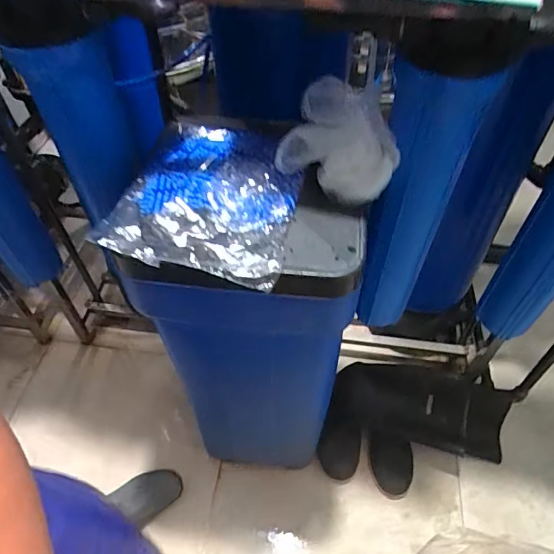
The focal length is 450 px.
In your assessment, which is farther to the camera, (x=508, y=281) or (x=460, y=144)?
(x=508, y=281)

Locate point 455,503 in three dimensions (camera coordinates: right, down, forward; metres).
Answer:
(0.435, 0.551, 1.100)

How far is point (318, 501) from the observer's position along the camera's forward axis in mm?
1135

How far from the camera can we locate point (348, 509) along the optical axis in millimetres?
1114

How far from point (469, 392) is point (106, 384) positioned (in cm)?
106.3

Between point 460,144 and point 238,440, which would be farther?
point 238,440

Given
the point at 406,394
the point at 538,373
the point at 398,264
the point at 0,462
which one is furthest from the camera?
the point at 406,394

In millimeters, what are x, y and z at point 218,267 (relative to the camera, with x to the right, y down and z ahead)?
(-69, -11, 533)

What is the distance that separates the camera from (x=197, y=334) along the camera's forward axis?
2.377 ft

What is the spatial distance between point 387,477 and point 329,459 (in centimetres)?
14.7

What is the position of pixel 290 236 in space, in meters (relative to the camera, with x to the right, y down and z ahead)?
(0.017, -0.051, 0.568)

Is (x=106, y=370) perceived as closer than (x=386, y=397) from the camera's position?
No

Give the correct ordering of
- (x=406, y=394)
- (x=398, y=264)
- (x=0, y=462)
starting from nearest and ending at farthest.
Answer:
(x=0, y=462) → (x=398, y=264) → (x=406, y=394)

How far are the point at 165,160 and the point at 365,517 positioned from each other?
949mm

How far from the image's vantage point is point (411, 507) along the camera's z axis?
1093mm

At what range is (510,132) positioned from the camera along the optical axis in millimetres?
776

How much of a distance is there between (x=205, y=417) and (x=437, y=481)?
0.60 meters

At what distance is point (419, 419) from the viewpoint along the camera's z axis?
3.775ft

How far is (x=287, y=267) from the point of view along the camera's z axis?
0.54m

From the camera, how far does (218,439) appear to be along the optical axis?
1.12m

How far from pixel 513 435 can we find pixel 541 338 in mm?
290

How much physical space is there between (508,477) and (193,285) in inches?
40.85

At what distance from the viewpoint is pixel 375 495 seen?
1.12 metres
